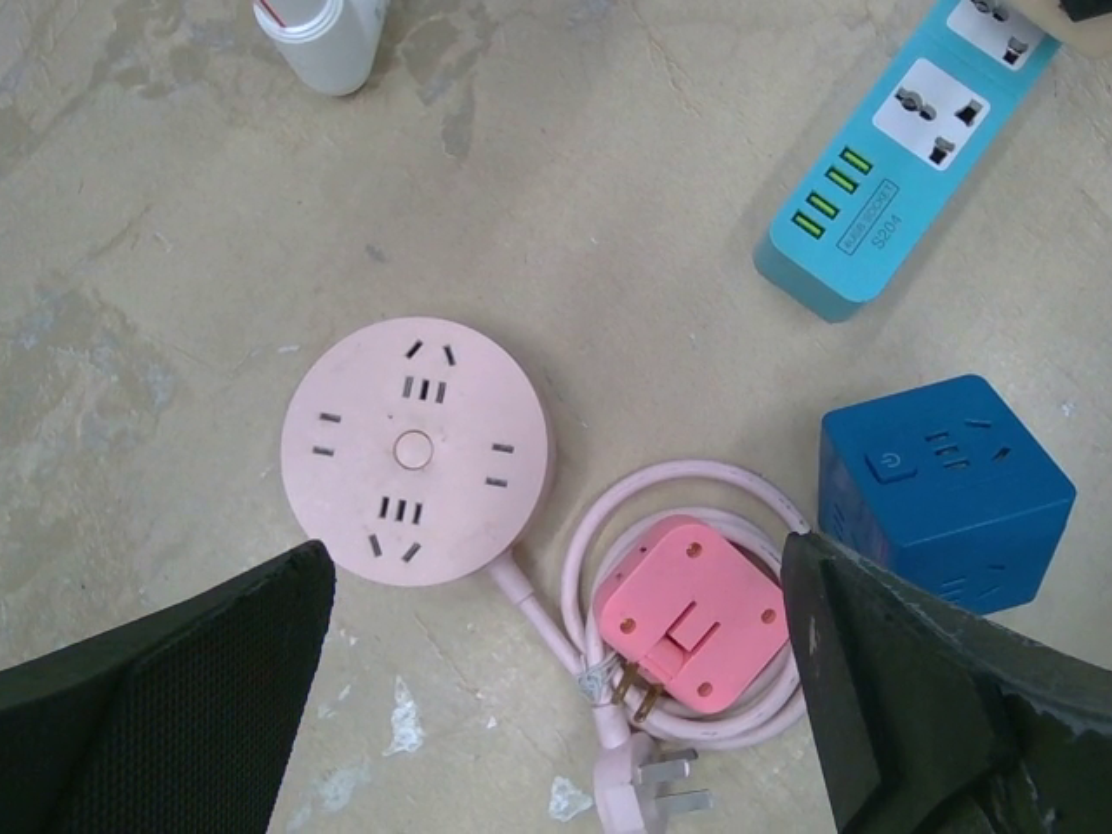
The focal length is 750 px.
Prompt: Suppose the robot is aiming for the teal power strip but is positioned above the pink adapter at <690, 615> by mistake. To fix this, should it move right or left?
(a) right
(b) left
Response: (a) right

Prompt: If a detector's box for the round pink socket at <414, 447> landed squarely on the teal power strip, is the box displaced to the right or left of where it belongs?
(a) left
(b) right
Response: (b) right

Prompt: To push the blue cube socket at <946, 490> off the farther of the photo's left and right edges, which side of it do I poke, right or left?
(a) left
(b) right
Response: (b) right

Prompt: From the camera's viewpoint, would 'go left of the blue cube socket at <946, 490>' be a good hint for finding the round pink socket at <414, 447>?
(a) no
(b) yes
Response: (b) yes

